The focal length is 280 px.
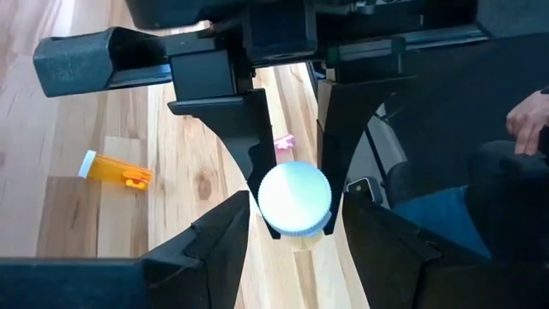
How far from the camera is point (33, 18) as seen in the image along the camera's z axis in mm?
314

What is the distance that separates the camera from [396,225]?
0.08m

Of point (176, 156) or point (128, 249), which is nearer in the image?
point (128, 249)

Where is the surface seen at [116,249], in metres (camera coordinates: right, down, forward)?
(-0.153, 0.089, 0.264)

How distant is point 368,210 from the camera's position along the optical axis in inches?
3.41

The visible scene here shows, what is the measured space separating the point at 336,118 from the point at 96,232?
0.26 m

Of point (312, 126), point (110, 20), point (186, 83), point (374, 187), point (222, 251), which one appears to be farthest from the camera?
point (312, 126)

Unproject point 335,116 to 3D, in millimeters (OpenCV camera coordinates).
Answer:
(26, -18, 122)

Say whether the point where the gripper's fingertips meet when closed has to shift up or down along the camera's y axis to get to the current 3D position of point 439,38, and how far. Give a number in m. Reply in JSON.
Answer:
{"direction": "up", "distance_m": 0.065}

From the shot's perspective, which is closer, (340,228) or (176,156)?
(176,156)

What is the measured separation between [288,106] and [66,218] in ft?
1.18

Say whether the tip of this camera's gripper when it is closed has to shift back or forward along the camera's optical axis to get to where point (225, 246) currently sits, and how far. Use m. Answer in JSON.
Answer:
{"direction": "back", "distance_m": 0.041}

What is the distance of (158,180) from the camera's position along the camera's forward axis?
31.4 centimetres

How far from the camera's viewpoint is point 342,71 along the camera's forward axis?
117 millimetres

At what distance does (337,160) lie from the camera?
5.14 inches

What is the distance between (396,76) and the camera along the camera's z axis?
0.11 meters

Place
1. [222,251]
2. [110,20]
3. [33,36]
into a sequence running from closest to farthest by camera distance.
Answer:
1. [222,251]
2. [33,36]
3. [110,20]

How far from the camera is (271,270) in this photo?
1.131ft

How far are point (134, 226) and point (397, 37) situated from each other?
0.930 ft

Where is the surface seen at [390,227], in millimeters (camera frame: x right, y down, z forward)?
(31, 19, 75)

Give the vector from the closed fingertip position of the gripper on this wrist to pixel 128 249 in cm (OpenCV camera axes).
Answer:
(-15.5, 7.1, 16.0)

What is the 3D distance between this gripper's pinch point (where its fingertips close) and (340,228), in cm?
35.8

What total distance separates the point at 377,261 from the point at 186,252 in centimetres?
5.3

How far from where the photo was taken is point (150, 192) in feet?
1.00

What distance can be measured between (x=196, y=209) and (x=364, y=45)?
271 mm

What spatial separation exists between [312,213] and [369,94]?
6.1 cm

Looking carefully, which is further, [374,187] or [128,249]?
[374,187]
